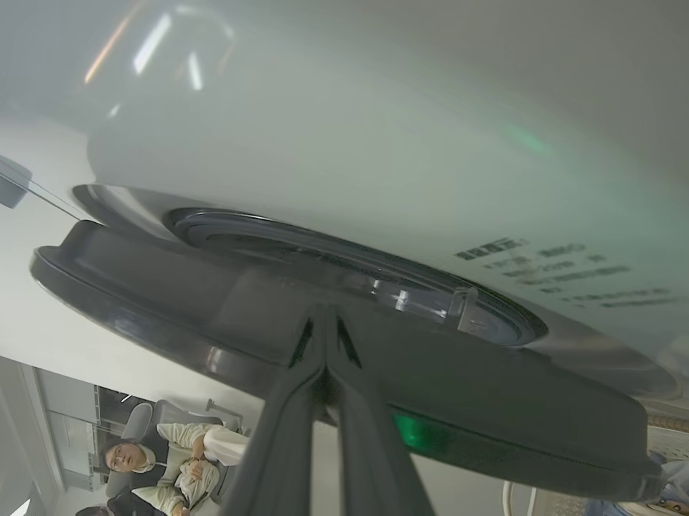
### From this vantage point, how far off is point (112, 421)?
Roughly 2.194 m.

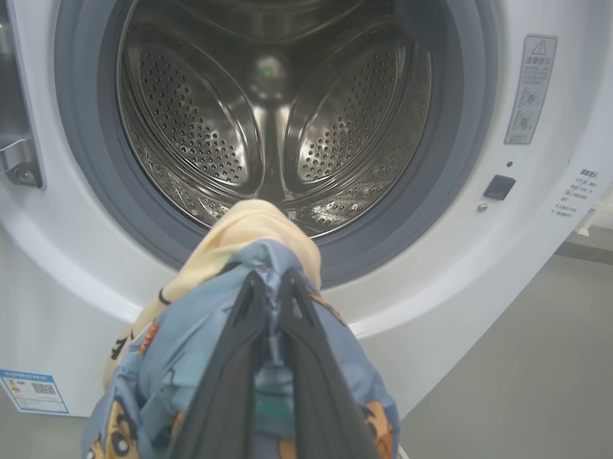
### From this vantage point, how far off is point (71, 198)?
Roughly 0.232 m.

